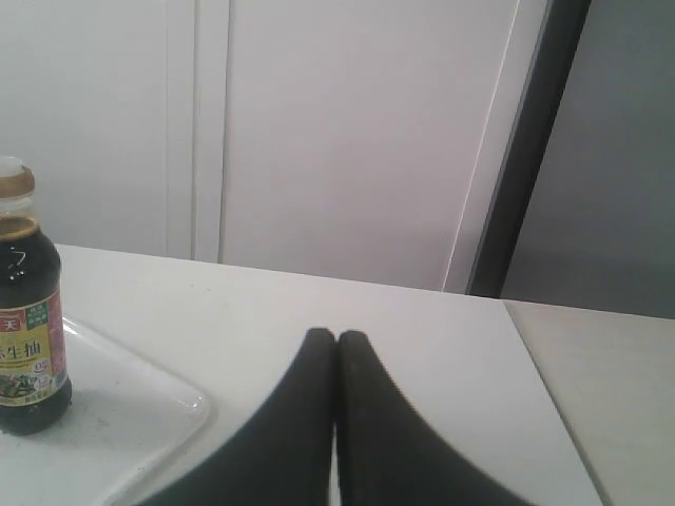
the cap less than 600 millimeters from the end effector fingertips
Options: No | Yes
Yes
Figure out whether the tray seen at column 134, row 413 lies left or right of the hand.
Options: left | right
left
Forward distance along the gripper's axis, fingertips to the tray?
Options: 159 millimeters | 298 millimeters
298 millimeters
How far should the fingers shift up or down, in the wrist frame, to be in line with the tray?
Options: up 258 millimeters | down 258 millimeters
down 258 millimeters
